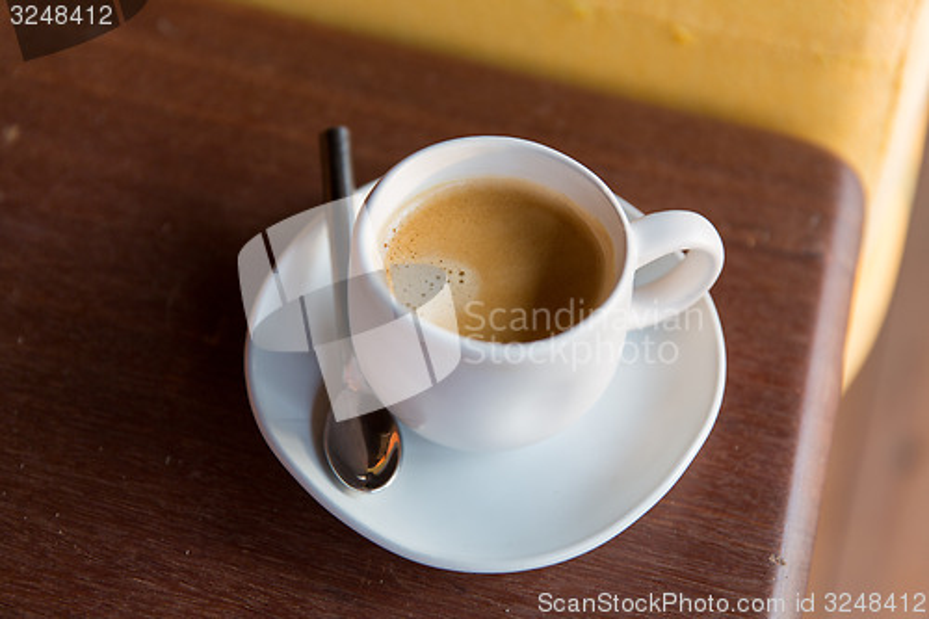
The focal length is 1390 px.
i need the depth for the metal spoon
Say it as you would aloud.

thirty-nine centimetres

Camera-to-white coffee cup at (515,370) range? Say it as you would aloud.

thirty-five centimetres

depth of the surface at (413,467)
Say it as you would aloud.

thirty-nine centimetres

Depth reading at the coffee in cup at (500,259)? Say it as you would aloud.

forty centimetres

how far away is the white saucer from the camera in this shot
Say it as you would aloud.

thirty-nine centimetres

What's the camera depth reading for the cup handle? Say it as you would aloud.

thirty-nine centimetres

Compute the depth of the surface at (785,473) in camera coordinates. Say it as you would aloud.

forty-one centimetres

